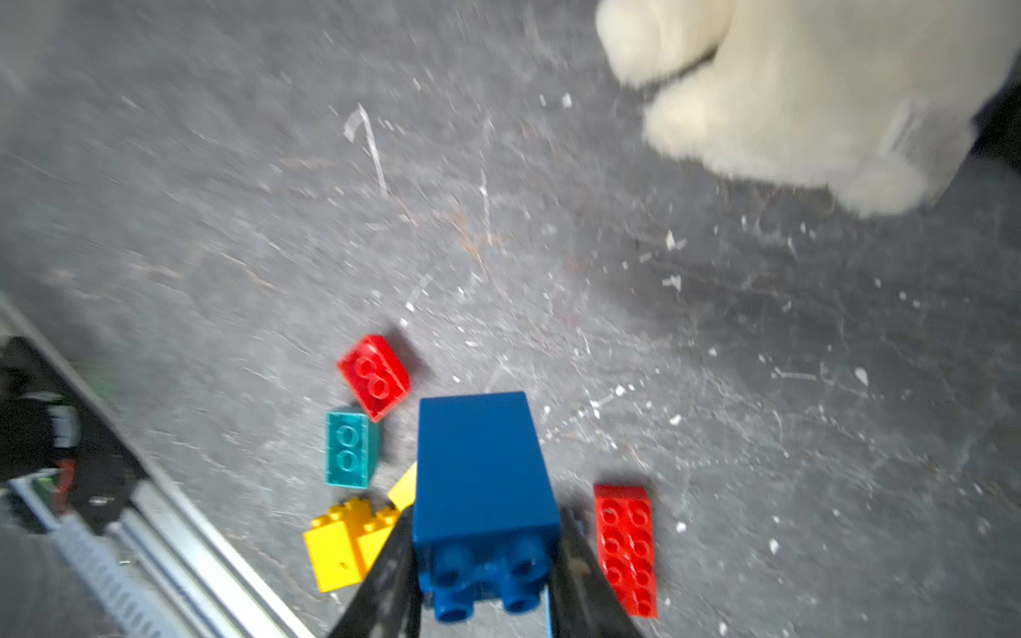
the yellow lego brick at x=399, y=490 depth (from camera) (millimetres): 223
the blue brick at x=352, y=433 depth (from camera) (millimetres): 248
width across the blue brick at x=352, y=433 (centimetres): 3.7
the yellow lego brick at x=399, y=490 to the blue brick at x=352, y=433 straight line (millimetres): 53
